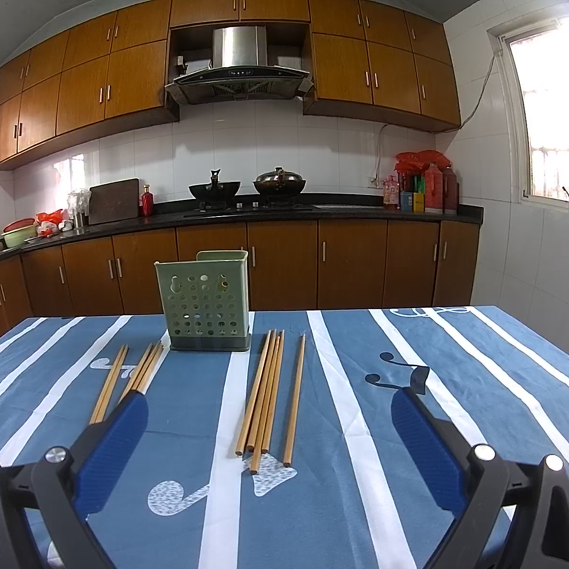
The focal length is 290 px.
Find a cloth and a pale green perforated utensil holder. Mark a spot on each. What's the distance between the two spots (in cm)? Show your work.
Cloth: pixel (332, 534), depth ≈ 17.3 cm
Pale green perforated utensil holder: pixel (204, 294), depth ≈ 41.1 cm
Difference across the image ≈ 24.2 cm
Depth difference = 41.1 − 17.3 = 23.8 cm
Distance = √(difference across the image² + depth difference²) = √(24.2² + 23.8²) = 33.9 cm
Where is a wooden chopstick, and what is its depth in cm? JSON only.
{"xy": [300, 360], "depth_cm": 40.9}
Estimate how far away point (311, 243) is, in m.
1.53
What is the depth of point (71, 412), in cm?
29.1
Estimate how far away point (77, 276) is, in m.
1.47
